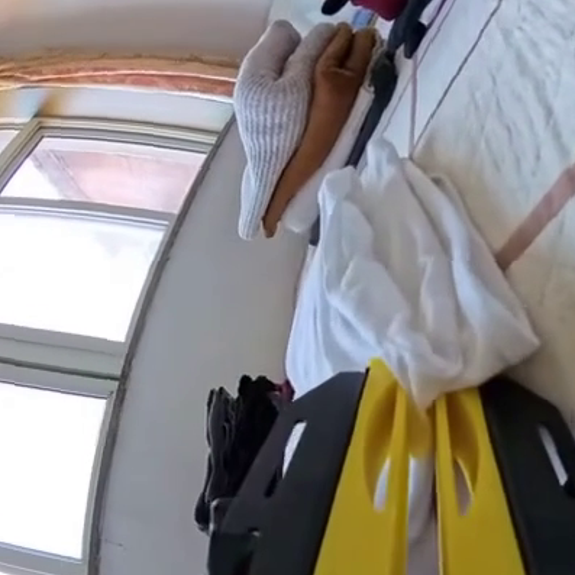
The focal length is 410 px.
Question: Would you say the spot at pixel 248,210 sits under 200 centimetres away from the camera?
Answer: yes

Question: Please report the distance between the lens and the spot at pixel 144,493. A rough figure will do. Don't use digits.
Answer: one hundred eleven centimetres

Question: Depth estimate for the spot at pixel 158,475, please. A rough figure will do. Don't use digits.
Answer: one hundred thirteen centimetres

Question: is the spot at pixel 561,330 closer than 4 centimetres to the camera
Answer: no

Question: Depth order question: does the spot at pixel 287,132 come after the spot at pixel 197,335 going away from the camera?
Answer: no

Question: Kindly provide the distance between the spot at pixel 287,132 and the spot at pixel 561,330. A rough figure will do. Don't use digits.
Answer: sixty-two centimetres

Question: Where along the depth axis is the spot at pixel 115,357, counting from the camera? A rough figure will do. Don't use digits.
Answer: one hundred forty-four centimetres

